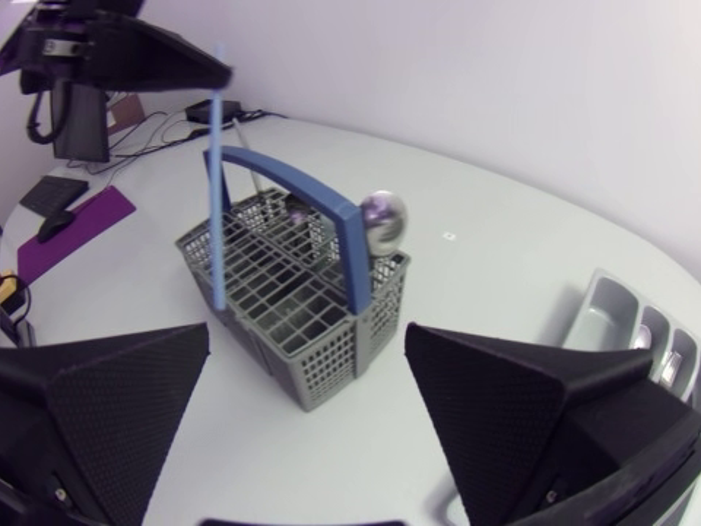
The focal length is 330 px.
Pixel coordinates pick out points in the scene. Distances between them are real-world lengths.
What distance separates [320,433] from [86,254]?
0.585 meters

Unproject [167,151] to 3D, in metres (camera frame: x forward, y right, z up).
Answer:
(0.891, -0.574, 0.353)

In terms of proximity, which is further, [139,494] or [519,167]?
[519,167]

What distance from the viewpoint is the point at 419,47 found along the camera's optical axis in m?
0.603

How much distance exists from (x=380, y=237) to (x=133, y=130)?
4.754 feet

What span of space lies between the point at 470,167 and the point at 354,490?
64.9 cm

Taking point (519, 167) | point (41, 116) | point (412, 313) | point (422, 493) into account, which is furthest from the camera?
point (41, 116)

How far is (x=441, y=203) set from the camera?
57.8 cm

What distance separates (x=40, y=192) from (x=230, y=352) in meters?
1.094

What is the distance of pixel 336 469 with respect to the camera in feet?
0.890

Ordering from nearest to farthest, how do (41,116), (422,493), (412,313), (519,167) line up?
(422,493)
(412,313)
(519,167)
(41,116)

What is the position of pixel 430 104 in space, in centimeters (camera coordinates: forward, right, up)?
(68.1, 19.0, 35.5)

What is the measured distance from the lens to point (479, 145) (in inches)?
26.17

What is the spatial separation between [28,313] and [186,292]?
368 mm

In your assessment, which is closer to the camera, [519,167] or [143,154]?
[519,167]

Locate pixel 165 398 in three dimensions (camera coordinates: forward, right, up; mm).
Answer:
(68, -44, -34)

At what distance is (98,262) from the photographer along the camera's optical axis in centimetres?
50.4

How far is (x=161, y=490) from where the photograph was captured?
9.39 inches

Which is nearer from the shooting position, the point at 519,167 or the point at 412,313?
the point at 412,313

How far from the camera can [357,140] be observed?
801mm

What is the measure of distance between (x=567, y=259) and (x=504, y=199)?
179 mm

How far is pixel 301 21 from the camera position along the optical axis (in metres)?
0.722

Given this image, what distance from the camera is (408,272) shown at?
45.9 centimetres
